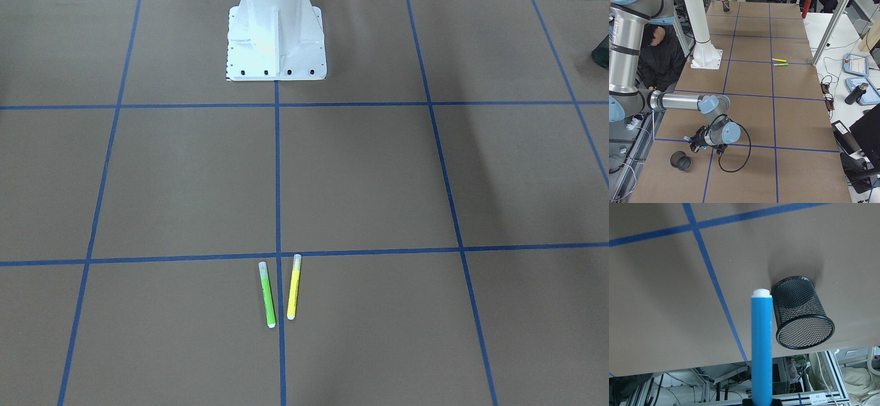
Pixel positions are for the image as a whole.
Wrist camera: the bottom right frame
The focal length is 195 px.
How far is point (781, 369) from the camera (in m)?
1.559
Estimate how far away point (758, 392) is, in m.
0.123
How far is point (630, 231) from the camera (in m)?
0.276
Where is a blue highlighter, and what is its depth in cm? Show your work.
Location: (761, 347)
Opposite edges: (751, 347), (771, 347)
Span in the image = 771 - 751 = 20 px
Actual span ≈ 1.3 cm
Depth = focal length * actual span / span in the image = 195 * 1.3 / 20 = 12.7 cm
